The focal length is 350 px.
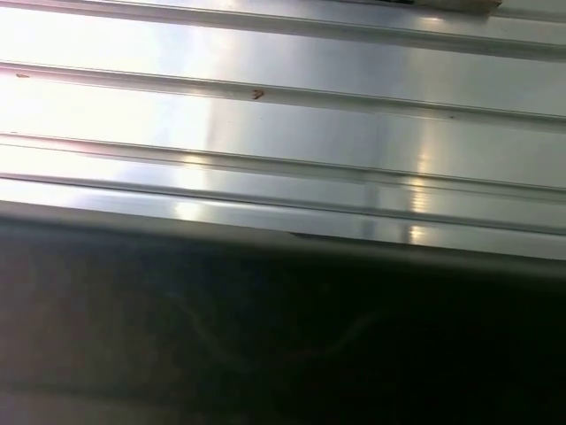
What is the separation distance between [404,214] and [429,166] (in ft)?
0.102

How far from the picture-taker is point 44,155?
20.3cm

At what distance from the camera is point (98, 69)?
201 mm

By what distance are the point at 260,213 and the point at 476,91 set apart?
14.3cm

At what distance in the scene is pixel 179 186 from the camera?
20.3 centimetres

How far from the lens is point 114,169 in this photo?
7.99 inches

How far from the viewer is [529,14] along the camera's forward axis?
201 millimetres

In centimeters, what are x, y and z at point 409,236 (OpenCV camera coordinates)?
(7.2, 1.1, 20.0)

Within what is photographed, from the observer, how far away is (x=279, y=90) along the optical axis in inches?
7.96

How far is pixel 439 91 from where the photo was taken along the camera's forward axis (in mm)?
200

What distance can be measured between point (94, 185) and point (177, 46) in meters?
0.094

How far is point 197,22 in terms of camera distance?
0.202 meters

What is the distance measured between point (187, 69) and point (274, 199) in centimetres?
9.1

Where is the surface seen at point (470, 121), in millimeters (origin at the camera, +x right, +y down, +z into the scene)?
(109, -55, 200)

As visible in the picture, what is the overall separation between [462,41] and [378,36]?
0.161ft

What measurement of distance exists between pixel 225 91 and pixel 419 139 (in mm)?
116

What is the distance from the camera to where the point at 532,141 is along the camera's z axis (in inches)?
7.84

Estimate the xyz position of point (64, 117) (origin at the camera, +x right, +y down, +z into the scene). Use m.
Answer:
(-0.127, -0.058, 0.201)
